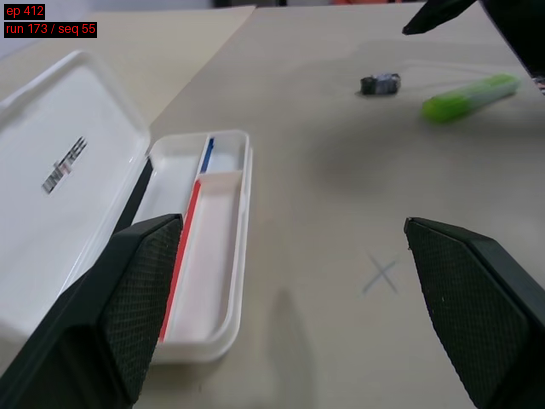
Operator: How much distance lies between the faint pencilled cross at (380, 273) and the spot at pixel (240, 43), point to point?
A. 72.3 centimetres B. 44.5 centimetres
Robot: B
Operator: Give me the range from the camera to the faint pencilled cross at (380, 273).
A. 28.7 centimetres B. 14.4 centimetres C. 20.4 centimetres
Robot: C
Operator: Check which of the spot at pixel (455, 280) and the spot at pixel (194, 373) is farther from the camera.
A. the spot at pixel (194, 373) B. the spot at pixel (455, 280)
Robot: A
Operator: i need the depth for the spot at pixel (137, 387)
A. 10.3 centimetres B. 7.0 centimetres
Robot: B
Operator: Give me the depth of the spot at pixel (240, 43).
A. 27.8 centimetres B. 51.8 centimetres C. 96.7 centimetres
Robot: B
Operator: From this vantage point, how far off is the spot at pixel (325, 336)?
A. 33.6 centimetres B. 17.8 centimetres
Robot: B
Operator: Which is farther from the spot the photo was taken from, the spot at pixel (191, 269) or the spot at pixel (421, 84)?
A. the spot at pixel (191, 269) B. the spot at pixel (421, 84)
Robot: B
